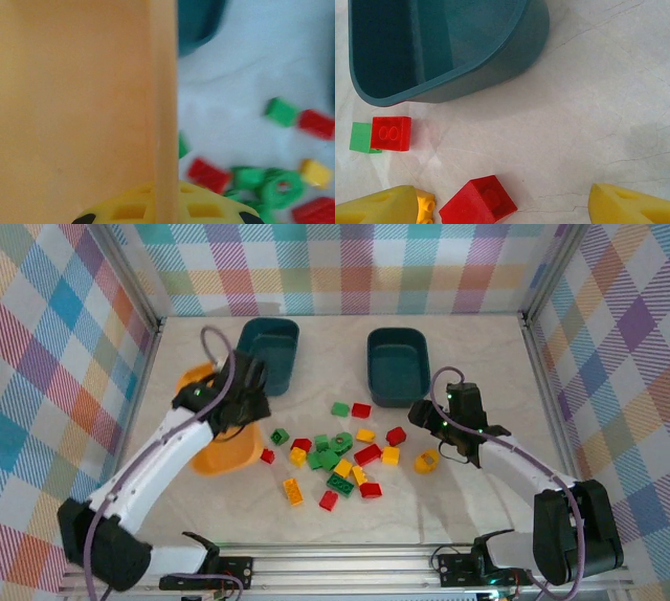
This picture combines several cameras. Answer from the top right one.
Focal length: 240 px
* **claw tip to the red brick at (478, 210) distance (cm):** 7.3
